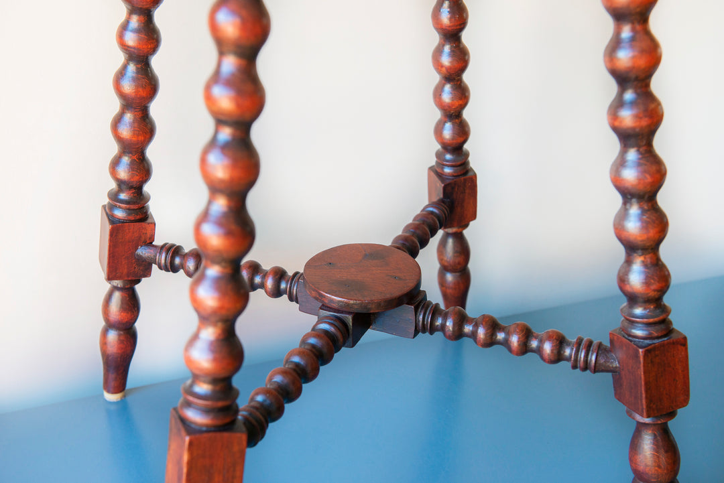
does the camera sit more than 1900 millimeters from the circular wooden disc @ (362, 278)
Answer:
Nope.
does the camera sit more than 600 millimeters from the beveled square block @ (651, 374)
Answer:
Yep.
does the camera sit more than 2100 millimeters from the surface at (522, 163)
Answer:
Nope.
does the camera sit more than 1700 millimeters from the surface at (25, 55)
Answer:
Nope.
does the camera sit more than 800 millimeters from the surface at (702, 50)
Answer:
Yep.
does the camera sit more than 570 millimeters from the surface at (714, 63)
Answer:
Yep.
